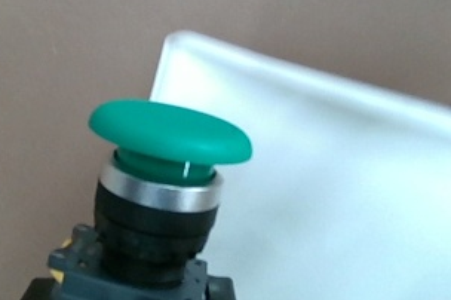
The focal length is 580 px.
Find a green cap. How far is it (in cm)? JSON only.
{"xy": [168, 128], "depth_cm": 13.4}
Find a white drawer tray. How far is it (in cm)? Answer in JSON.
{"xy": [405, 236], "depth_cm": 29.1}
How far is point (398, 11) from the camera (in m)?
0.311
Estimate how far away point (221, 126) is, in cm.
13.8
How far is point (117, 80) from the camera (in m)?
0.334
